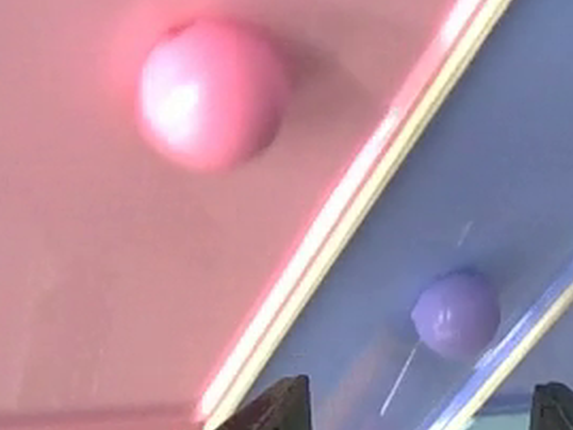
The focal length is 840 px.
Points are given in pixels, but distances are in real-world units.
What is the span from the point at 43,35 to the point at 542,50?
3.16 inches

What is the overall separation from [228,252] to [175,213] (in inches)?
0.58

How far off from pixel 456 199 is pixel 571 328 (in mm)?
73

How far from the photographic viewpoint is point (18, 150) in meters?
0.12

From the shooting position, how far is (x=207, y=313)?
0.16 metres

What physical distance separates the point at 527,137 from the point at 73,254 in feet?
0.28

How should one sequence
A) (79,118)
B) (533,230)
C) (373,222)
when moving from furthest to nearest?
(533,230) → (373,222) → (79,118)

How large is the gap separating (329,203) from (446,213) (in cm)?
2.6

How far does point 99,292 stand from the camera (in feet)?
0.48

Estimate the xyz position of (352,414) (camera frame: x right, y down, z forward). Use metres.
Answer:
(0.016, 0.048, 0.200)

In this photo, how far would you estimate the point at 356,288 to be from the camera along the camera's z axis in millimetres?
169

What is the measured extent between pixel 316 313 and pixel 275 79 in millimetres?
60

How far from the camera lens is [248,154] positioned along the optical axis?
0.409 ft

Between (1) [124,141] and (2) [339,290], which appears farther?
(2) [339,290]

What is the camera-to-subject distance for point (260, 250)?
0.509ft

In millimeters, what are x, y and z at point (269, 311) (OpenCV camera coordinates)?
(-3, 19, 166)

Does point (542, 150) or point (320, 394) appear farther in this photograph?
point (320, 394)

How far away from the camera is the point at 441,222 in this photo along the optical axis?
0.17 m

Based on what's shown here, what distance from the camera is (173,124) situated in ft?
0.39

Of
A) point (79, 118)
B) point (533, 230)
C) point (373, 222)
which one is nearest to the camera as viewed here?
point (79, 118)

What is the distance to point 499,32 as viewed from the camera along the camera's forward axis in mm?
138

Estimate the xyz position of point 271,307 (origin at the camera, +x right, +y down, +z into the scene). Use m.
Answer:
(-0.003, 0.018, 0.166)
